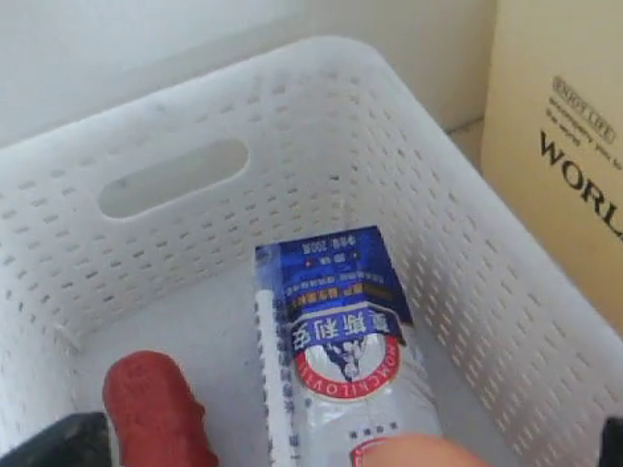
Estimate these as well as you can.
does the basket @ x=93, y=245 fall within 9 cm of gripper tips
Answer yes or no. No
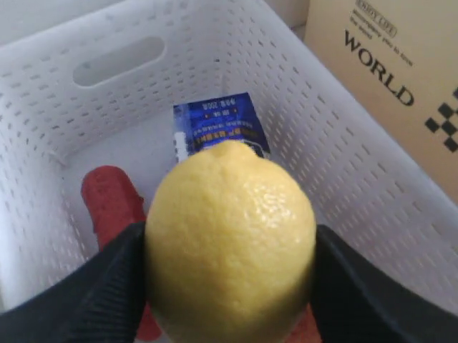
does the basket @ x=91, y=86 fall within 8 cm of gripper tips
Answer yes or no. No
